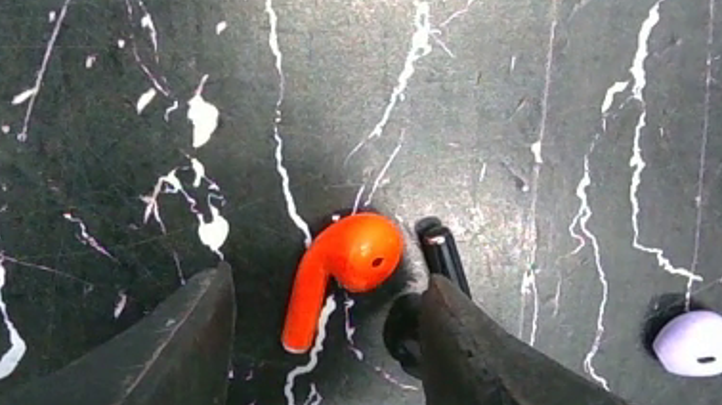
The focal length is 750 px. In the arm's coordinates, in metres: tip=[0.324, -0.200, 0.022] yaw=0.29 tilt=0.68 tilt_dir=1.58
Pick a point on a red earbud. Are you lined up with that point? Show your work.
Red earbud: at (356, 251)
Where the gripper would land if it went straight down: (322, 285)
Offset right in the image: about 0.005 m
Offset up in the image: about 0.009 m
Image right, in the arm's axes = (cos(yaw), sin(yaw)) = (cos(0.29), sin(0.29)) = (0.958, 0.286)
Image up, in the arm's axes = (-sin(yaw), cos(yaw)) = (-0.286, 0.958)
Move = offset right * image right + offset up * image up = 0.005 * (0.958, 0.286) + 0.009 * (-0.286, 0.958) = (0.002, 0.010) m
Goal = tip + move = (0.324, -0.200) + (0.002, 0.010) = (0.326, -0.190) m
Length of the move = sqrt(0.002^2 + 0.010^2) = 0.010 m
Lined up (within 0.02 m)? 0.010 < 0.02, so yes
